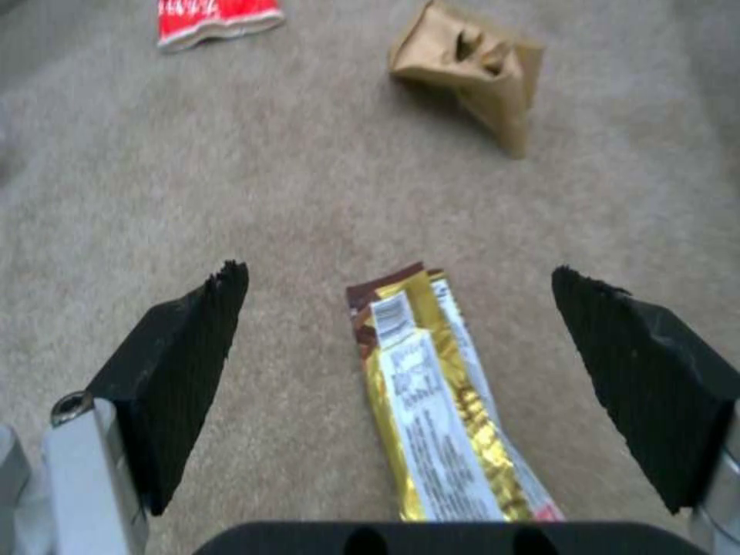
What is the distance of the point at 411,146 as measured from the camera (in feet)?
1.25

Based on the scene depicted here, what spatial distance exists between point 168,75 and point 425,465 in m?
0.47

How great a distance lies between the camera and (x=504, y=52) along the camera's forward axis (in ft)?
1.11

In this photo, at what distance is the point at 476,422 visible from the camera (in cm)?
19.5

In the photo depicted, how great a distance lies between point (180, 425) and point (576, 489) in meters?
0.22

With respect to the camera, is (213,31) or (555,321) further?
(213,31)

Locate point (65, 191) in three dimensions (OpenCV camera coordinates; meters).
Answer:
(-0.292, -0.061, 0.352)

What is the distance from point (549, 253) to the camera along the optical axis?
0.30 metres

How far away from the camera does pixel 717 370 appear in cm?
7.4

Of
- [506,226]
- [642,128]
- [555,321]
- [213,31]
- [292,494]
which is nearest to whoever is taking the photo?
[292,494]

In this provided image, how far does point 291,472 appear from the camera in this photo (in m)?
0.22

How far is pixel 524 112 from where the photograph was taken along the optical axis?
34.5 cm

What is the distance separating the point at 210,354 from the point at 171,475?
0.98 inches

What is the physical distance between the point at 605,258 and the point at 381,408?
0.691 feet

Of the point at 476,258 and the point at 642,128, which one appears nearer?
the point at 476,258

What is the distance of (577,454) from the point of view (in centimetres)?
22.3

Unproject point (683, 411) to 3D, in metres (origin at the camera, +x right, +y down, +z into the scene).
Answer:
(0.064, 0.021, 0.076)

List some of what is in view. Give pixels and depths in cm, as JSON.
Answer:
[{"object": "wrapper", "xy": [431, 385], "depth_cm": 21.9}]
